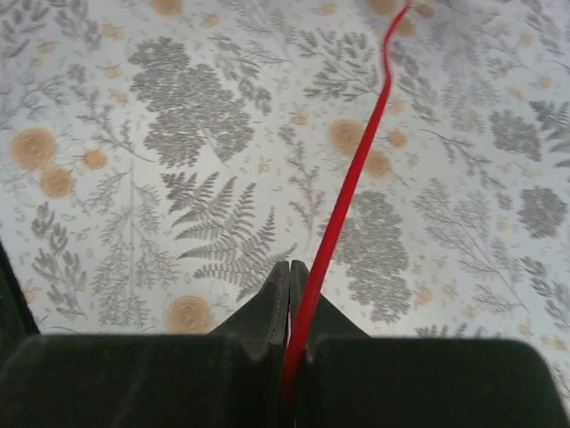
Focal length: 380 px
Q: I want to know how far pixel [395, 242] is from the camera. A rough figure will do. Don't use digits.
A: Thirty-eight centimetres
Q: For this image, is pixel [156, 148] less than 26 centimetres away from the camera? Yes or no?
A: No
Q: I'd like the distance from the camera to pixel [137, 3]. A rough figure will do. Don't use digits.
A: Forty-one centimetres
Q: What distance separates pixel [568, 297] from the camera? A rough figure will do. Don't use digits.
A: Thirty-nine centimetres
Q: Find the depth of pixel [311, 102]. A rough figure will do. Don't use digits.
A: Forty centimetres
Q: For this image, determine the depth of pixel [314, 175]. A rough figure will do. Don't use digits.
A: Thirty-nine centimetres
